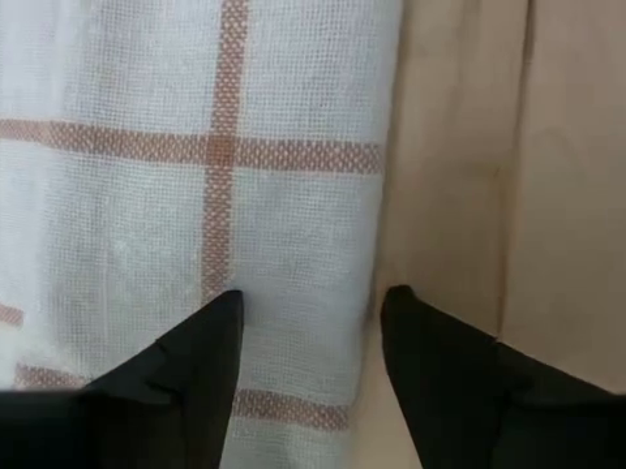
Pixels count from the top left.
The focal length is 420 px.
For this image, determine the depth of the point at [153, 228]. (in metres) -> That's 0.110 metres.
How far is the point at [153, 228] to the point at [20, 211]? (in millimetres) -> Just about 45 millimetres.
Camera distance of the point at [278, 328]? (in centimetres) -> Estimated at 10.8 centimetres.
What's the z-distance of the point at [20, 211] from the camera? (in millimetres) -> The depth is 117 millimetres.
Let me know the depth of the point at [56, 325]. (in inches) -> It's roughly 4.6 inches from the lens.
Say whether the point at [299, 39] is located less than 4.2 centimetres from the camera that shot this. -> No
